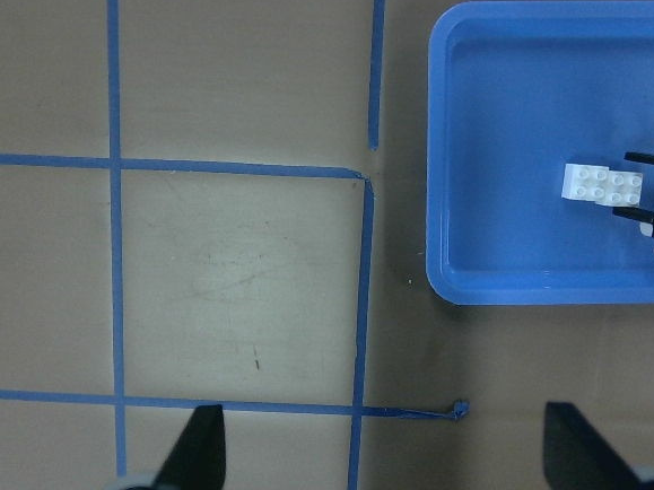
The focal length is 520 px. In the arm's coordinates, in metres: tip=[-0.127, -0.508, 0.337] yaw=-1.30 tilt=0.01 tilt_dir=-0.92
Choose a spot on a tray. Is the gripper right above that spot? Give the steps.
Tray: at (542, 84)
Spot straight below the gripper: (359, 241)
Gap right in the picture ≈ 0.170 m
Gap up in the picture ≈ 0.144 m
Picture right, in the arm's axes = (cos(yaw), sin(yaw)) = (cos(-1.30), sin(-1.30)) = (0.267, -0.964)
Picture up, in the arm's axes = (-sin(yaw), cos(yaw)) = (0.964, 0.267)
Move = gap right × picture right + gap up × picture up = 0.170 × (0.267, -0.964) + 0.144 × (0.964, 0.267) = (0.184, -0.125) m
New position = tip + move = (-0.127, -0.508) + (0.184, -0.125) = (0.057, -0.633) m
Length of the move = √(0.184² + (-0.125)²) = 0.222 m
Lined up (within 0.02 m)? 0.222 ≥ 0.02, so no
